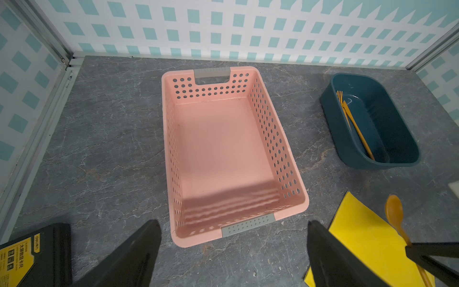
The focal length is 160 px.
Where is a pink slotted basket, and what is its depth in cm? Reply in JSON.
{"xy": [236, 185], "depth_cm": 32.9}
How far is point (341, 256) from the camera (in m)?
0.07
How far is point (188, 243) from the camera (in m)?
0.21
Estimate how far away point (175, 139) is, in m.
0.34
